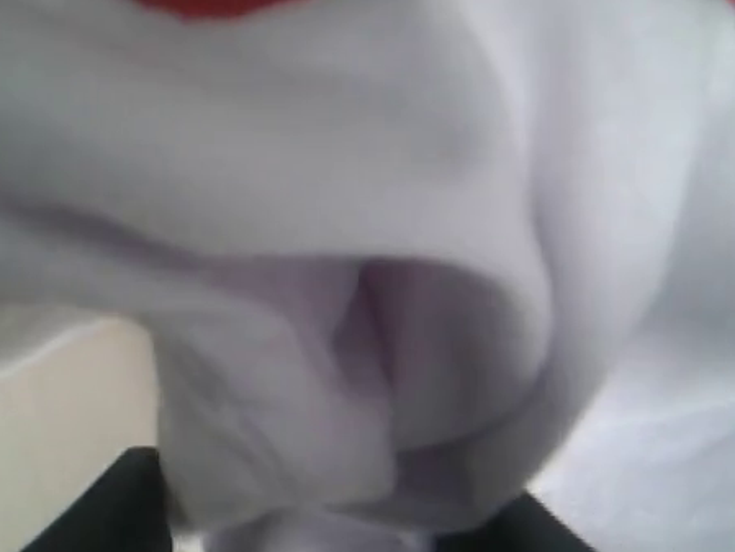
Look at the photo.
Q1. Does the spot at pixel 92,542 fall at a range of less than 100 millimetres from the camera? True or false?
A1. True.

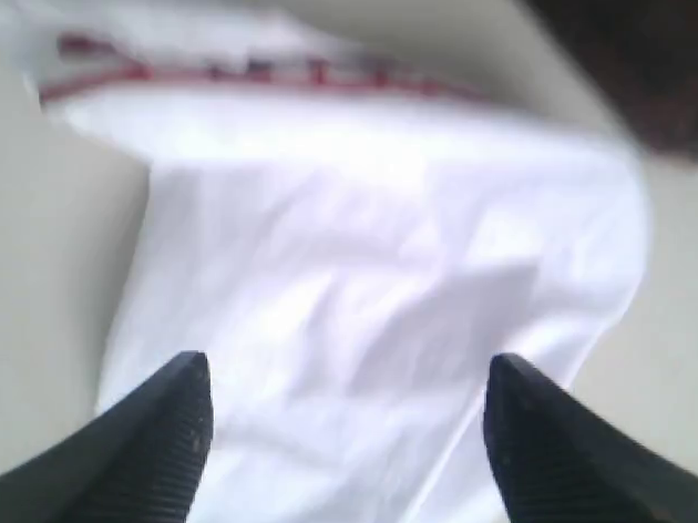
Q2. Does the spot at pixel 96,395 fall at a range of less than 500 millimetres from the camera? True or false?
A2. True.

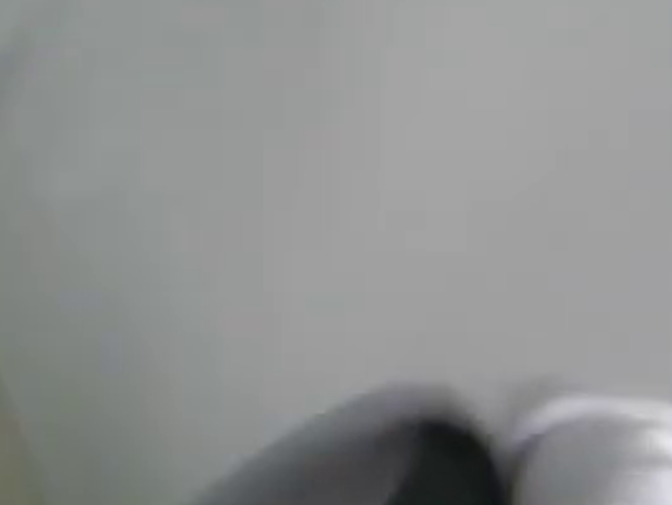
Q3. Does the spot at pixel 140,409 fall at a range of less than 800 millimetres from the camera? True or false?
A3. False.

